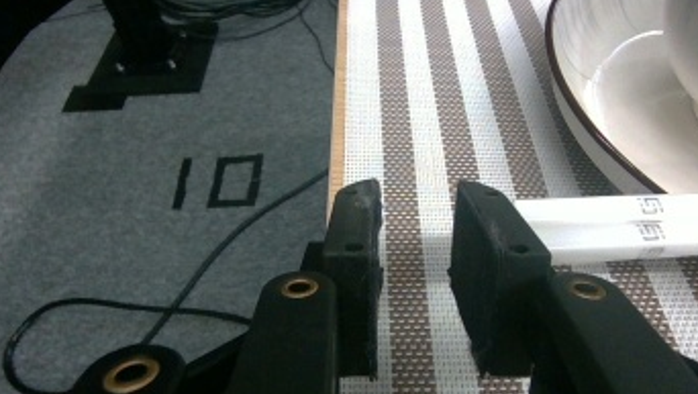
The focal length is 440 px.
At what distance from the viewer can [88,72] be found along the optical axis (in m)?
1.274

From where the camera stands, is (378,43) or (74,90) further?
(74,90)

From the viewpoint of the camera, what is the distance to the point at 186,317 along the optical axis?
0.819 metres

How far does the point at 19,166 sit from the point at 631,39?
1.258 metres

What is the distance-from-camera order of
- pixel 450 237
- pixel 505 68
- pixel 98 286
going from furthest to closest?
pixel 98 286 > pixel 505 68 > pixel 450 237

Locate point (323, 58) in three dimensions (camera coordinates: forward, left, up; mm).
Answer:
(1249, 68, 386)

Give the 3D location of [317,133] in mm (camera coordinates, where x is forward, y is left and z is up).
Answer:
(1075, 73, 151)

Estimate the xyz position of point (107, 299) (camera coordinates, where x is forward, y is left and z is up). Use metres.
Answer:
(0.854, 0.452, -0.192)

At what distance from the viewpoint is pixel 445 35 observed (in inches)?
8.19

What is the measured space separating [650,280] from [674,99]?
86mm

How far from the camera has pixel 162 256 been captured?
904 mm

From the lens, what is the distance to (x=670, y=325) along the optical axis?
0.389 ft

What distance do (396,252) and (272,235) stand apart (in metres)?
0.794

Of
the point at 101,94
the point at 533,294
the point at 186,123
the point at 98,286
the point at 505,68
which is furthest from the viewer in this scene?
the point at 101,94

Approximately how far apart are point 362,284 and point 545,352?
1.25 inches

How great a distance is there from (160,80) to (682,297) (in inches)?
51.28

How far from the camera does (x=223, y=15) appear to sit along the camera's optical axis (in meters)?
1.379

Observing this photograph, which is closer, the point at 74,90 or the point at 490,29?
the point at 490,29

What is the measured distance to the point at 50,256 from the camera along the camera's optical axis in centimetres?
91.9

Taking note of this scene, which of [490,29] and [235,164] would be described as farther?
[235,164]

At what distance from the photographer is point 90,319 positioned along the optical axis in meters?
0.830

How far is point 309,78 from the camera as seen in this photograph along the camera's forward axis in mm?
1201

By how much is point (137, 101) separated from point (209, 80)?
18.7 cm
